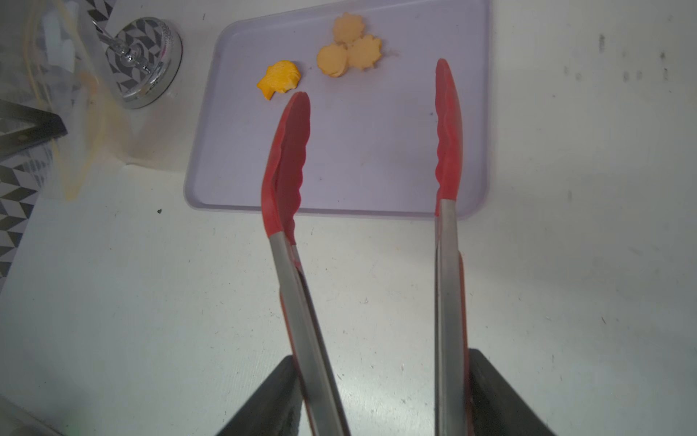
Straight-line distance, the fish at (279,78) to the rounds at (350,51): 97 mm.
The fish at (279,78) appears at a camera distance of 316 mm.
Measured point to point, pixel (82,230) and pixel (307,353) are 481 mm apart.
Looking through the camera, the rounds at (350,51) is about 300 mm away.
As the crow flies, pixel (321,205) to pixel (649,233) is 299 mm.
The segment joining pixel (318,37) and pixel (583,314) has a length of 405 mm.
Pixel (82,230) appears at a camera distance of 359 mm.
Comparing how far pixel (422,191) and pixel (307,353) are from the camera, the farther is pixel (422,191).
